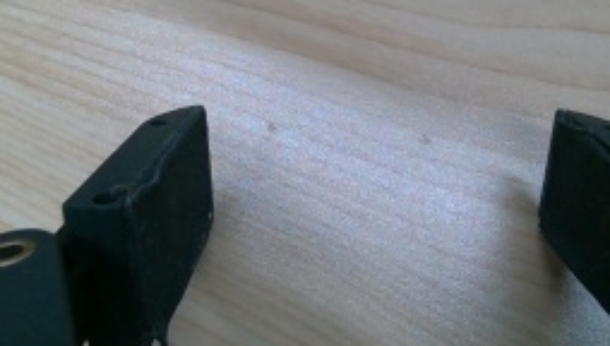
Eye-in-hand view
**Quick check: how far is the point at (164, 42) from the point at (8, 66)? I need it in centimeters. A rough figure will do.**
About 4 cm

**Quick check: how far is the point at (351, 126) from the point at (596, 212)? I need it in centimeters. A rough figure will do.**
About 5 cm

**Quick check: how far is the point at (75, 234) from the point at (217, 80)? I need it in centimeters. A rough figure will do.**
About 6 cm

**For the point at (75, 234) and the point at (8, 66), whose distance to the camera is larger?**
The point at (8, 66)

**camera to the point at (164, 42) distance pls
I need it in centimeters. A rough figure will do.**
About 13 cm

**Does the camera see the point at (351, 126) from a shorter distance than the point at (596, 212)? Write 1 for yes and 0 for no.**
0

